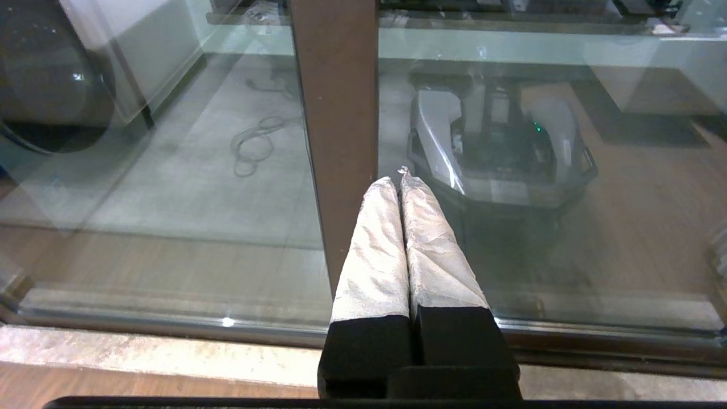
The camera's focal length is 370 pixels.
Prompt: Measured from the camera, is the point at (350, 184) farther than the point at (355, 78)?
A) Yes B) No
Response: A

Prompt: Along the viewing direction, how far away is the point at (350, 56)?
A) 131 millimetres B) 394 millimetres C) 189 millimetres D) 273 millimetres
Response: C

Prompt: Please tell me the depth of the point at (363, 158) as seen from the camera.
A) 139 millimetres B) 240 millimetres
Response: B

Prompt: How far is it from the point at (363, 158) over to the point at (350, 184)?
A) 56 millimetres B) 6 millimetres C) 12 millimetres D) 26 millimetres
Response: D

